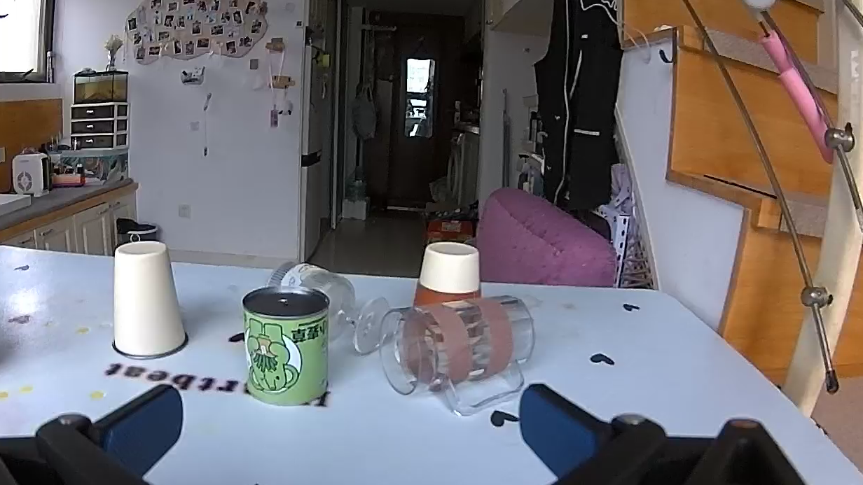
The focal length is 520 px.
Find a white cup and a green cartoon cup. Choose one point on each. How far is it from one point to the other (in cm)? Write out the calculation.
White cup: at (147, 309), depth: about 47.7 cm
Green cartoon cup: at (283, 322), depth: about 40.2 cm
Offset in the image plane: about 14.6 cm
Depth offset = 47.7 - 40.2 = 7.5 cm
Straight-line distance = sqrt(offset in the image plane^2 + depth offset^2) = sqrt(14.6^2 + 7.5^2) = 16.4 cm
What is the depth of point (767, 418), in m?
0.369
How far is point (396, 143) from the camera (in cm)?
465.3
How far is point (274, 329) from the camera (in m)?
0.404
